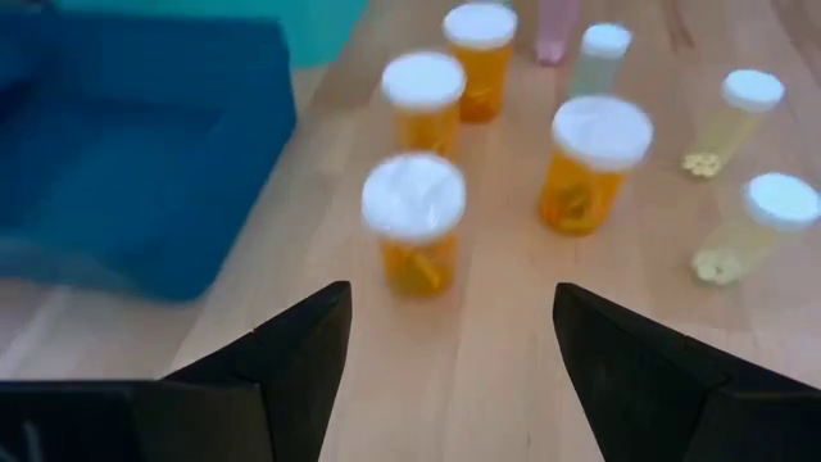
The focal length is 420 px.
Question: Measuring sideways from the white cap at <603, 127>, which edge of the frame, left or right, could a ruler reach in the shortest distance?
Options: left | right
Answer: right

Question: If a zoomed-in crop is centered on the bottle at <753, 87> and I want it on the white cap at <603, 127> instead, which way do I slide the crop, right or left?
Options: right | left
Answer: left

